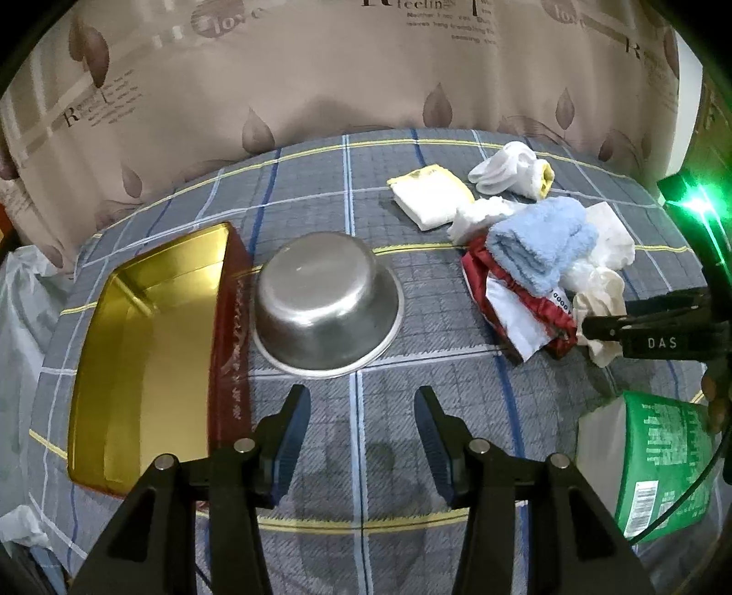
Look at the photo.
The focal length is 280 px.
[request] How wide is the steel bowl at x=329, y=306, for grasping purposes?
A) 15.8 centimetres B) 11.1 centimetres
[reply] B
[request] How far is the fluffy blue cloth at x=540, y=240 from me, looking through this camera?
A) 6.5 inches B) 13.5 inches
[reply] A
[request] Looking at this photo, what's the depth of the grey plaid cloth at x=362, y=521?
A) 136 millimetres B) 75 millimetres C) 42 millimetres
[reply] A
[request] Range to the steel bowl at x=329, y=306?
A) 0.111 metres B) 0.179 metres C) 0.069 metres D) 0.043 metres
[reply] B
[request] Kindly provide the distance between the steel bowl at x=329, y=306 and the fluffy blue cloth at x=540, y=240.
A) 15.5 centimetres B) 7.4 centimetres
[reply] A
